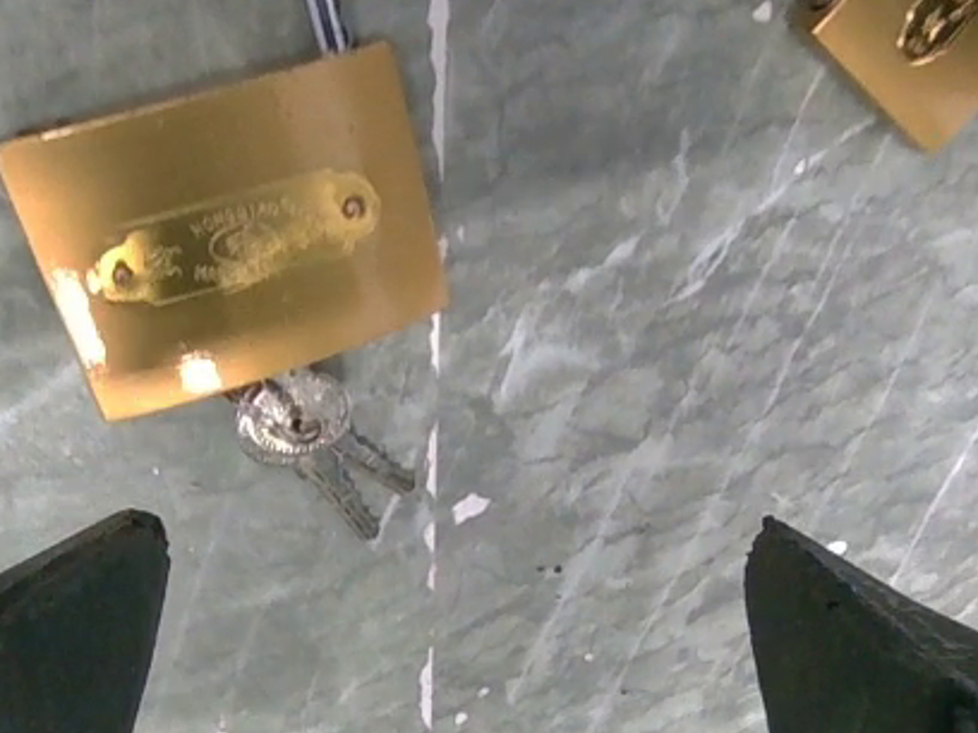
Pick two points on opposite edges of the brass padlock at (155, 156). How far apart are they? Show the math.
Real span ≈ 6.6 cm
Endpoints: (17, 215), (394, 55)
Span in pixels = sqrt((394 - 17)^2 + (215 - 55)^2) = 410 px
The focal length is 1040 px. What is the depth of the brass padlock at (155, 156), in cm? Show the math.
Distance from the camera = focal length * real span / span in pixels = 1040 * 6.6 / 410 = 16.7 cm
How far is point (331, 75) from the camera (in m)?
0.170
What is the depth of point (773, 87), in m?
0.218
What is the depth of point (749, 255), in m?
0.233
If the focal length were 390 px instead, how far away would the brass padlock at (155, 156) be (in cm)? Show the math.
Distance from the camera = focal length * real span / span in pixels = 390 * 6.6 / 410 = 6.3 cm
